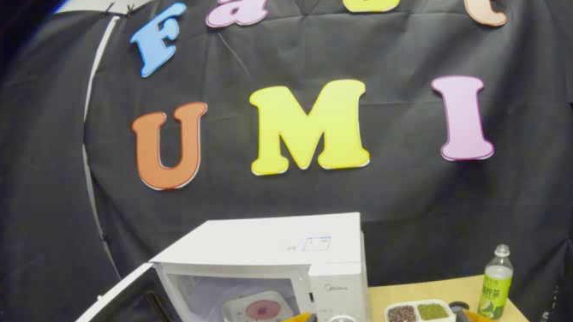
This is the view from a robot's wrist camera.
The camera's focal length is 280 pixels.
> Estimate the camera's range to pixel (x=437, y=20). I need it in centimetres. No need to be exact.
69 centimetres
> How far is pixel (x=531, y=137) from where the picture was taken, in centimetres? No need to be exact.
60 centimetres
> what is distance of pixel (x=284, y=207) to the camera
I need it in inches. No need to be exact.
33 inches
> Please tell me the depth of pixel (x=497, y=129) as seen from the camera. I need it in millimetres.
645 millimetres
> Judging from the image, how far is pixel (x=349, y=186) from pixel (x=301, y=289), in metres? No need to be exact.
0.43 metres
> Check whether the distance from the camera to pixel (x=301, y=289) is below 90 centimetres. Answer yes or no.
Yes
